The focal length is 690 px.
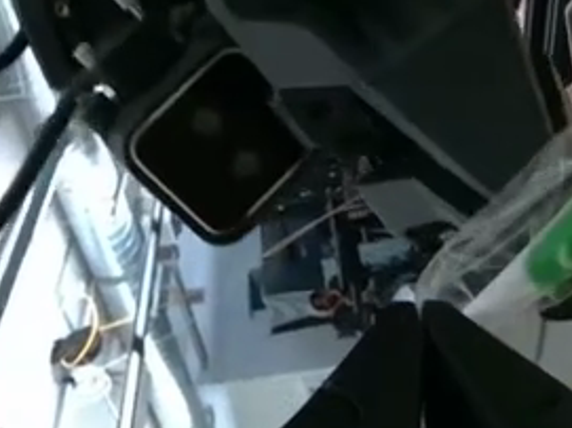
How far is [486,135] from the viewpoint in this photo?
113mm

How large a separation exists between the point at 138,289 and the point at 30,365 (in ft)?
3.588

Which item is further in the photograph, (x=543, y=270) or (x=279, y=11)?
(x=279, y=11)

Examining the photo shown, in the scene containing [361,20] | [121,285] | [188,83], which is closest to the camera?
[361,20]

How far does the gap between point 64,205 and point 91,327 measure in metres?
0.819

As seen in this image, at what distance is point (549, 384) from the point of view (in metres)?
0.073

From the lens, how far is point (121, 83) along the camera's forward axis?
0.592ft

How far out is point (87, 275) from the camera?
4797 mm

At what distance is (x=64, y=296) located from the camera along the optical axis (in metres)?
4.404

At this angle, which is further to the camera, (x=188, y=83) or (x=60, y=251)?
(x=60, y=251)

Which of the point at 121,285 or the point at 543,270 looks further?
the point at 121,285

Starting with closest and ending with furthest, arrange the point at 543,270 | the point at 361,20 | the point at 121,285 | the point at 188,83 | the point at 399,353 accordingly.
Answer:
the point at 399,353 < the point at 543,270 < the point at 361,20 < the point at 188,83 < the point at 121,285

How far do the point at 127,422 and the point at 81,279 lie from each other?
0.999 metres

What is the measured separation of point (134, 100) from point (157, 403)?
5.019 m

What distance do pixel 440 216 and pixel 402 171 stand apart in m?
0.014

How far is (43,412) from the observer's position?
13.114 ft

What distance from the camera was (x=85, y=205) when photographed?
4.689 meters

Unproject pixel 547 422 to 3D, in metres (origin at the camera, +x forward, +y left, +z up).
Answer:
(0.064, -0.025, -0.020)

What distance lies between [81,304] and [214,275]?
1.219 metres

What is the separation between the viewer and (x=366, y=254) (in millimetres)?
5057

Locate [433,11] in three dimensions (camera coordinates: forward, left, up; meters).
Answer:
(0.124, -0.027, 0.038)

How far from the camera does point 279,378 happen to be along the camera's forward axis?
556.7cm

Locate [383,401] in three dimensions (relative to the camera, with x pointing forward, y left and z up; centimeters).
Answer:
(7.1, -1.0, -1.9)
